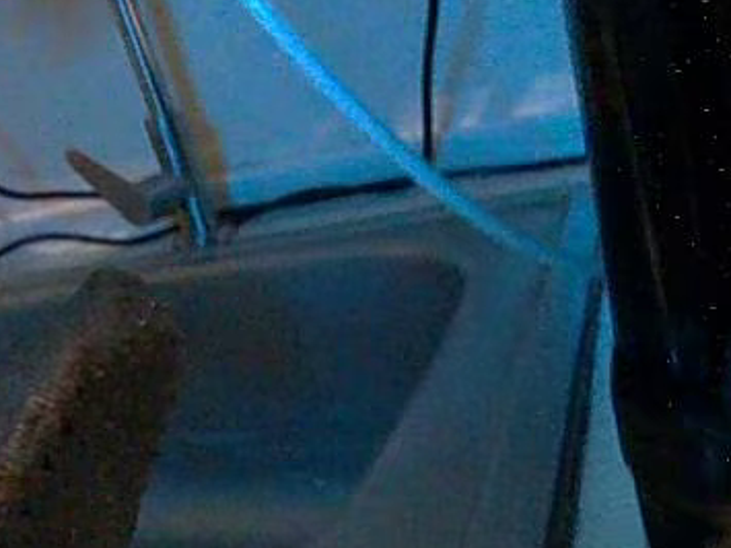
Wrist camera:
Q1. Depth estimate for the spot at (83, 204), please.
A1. 24.5 inches

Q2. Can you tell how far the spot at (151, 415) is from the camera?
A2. 3.5 inches

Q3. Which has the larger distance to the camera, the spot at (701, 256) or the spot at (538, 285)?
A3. The spot at (538, 285)

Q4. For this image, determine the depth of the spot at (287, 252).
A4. 19.1 inches

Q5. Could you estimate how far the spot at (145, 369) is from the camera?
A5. 3.5 inches

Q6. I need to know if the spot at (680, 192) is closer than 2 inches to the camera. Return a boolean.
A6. False

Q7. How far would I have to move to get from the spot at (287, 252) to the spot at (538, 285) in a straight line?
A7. 7.8 inches

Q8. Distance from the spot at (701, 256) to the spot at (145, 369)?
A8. 3.1 inches

